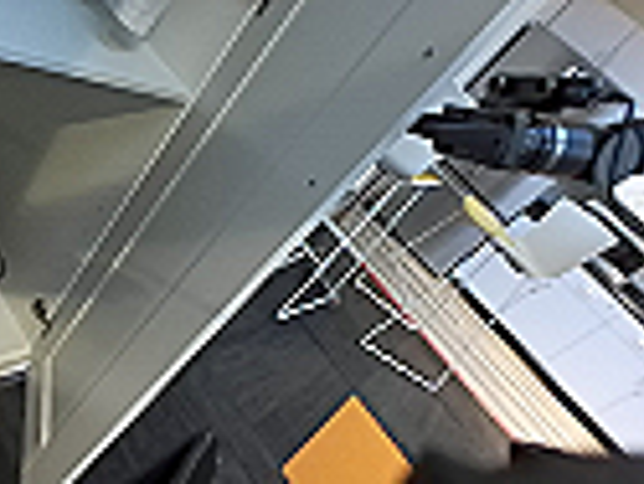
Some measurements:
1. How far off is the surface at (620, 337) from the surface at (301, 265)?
A straight line from the surface at (301, 265) to the surface at (620, 337) would be 6.8 ft long.
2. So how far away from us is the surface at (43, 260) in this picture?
In this image, the depth of the surface at (43, 260) is roughly 3.1 ft.
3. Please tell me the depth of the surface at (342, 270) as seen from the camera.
Relative to the camera, the surface at (342, 270) sits at a depth of 8.8 ft.
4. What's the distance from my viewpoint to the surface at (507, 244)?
The surface at (507, 244) sits 7.1 ft from the camera.
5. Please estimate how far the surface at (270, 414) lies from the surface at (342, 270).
Going straight from the surface at (270, 414) to the surface at (342, 270) covers 4.1 ft.
